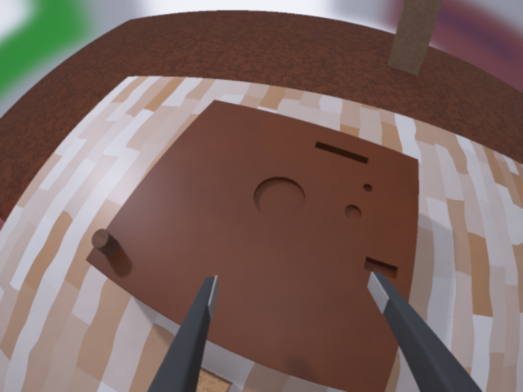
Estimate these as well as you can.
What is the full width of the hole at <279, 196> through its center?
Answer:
Approximately 3 centimetres
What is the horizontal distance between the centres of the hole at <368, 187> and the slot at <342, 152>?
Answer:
Approximately 4 centimetres
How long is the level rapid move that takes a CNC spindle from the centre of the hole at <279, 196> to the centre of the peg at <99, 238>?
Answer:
Approximately 12 centimetres
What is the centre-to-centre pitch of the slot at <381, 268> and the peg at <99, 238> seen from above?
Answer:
Approximately 17 centimetres
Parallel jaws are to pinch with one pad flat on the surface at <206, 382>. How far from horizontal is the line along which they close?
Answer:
Approximately 90 degrees
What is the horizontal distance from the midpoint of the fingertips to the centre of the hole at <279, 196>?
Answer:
Approximately 7 centimetres
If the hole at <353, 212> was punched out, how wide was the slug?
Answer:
Approximately 1 centimetre
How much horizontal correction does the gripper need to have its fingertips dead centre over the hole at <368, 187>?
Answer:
Approximately 9 centimetres
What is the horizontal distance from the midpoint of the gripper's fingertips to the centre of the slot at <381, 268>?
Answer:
Approximately 6 centimetres
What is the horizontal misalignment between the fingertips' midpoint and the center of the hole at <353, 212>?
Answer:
Approximately 7 centimetres
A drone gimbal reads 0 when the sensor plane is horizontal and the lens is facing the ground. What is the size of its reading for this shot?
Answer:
Approximately 35 degrees
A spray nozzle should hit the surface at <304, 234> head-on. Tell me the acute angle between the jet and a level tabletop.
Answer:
Approximately 90 degrees
